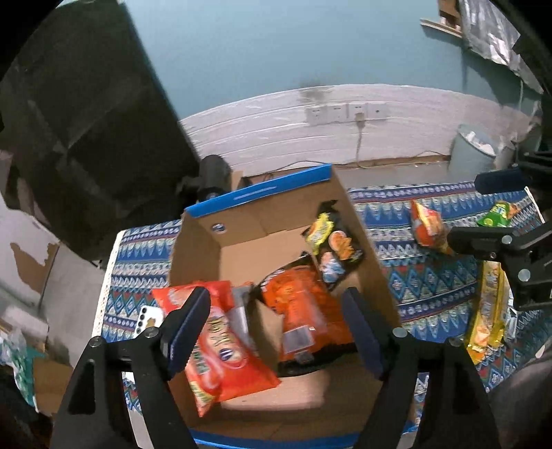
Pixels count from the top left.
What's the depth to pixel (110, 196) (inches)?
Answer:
16.5
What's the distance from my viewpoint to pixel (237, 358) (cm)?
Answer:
17.4
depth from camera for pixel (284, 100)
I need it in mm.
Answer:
673
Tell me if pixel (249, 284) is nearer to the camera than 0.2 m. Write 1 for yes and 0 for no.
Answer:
0
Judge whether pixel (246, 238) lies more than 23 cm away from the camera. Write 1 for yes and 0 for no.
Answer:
1
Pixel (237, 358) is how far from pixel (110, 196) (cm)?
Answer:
50.5
